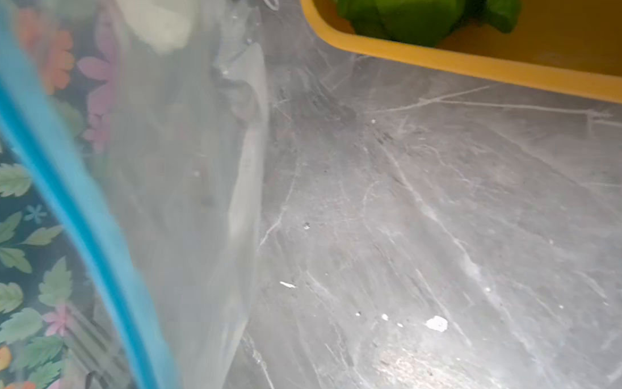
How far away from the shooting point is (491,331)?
0.233 meters

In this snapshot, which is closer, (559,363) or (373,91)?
(559,363)

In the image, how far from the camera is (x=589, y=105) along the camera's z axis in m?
0.214

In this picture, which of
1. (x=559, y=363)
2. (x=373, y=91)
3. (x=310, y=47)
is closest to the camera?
(x=559, y=363)

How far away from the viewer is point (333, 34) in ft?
0.716

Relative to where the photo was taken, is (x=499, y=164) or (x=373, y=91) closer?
(x=499, y=164)

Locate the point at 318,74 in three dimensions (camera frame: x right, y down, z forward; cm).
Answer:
(0.4, -8.9, 31.2)

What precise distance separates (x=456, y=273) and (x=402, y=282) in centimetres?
3.6

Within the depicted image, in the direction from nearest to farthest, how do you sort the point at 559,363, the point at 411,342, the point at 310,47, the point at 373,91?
the point at 559,363 < the point at 411,342 < the point at 373,91 < the point at 310,47

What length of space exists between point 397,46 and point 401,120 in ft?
0.265

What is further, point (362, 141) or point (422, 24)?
point (362, 141)

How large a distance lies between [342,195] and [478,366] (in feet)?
0.446

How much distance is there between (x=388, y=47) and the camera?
0.198 meters

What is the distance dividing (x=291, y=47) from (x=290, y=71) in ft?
0.062

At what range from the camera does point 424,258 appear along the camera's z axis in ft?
0.844

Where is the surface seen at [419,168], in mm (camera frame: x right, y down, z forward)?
(70, -15, 262)

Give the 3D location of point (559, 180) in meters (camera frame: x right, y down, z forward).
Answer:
(0.131, -0.006, 0.219)

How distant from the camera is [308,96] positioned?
1.040 feet

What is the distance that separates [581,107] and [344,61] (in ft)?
0.492

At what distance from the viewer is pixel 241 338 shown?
0.352 meters

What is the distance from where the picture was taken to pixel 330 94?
30.4cm

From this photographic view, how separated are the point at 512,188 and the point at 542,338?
79 mm

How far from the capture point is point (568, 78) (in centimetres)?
15.9
